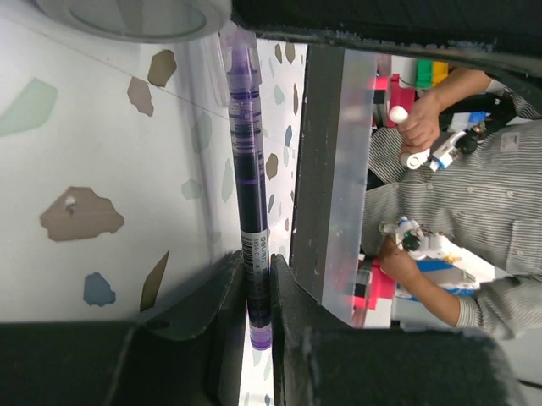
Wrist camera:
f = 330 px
Range to the point at (x=182, y=309)? I need it in cm. Roughly is fine. Number only.
8
Who is nearer to the camera, the point at (x=251, y=143) or the point at (x=266, y=55)?
point at (x=251, y=143)
What's the camera depth reading for the point at (x=190, y=266)? I need it in cm. Roughly is fine. Number only.
12
Which is at less depth: the point at (x=433, y=221) or the point at (x=324, y=84)?
point at (x=324, y=84)
